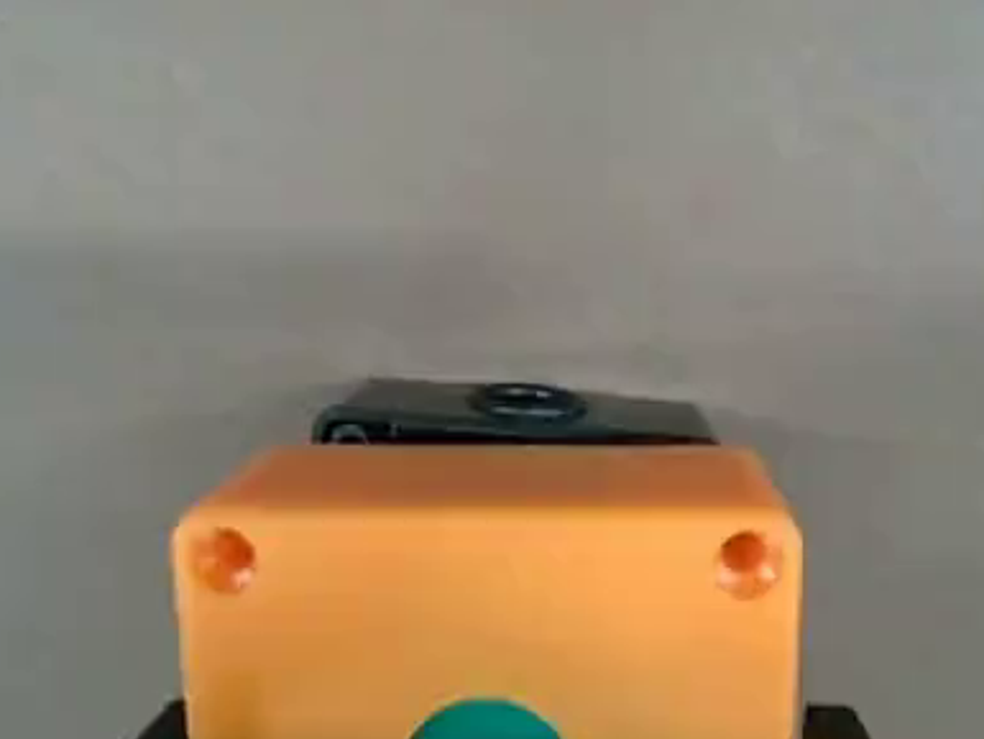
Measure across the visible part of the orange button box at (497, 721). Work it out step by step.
Actual size ≈ 7.5 cm
Endpoints: (190, 721), (793, 721)
Apparent size = 793 - 190 = 603 px
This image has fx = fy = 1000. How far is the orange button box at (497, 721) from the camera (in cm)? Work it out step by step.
Distance = focal length × actual size / apparent size = 1000 × 7.5 / 603 = 12.4 cm
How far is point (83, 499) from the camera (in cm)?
20.2
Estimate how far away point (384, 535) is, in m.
0.119
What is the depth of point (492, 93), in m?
0.186
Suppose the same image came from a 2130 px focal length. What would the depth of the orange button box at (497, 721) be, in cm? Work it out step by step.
Distance = focal length × actual size / apparent size = 2130 × 7.5 / 603 = 26.5 cm
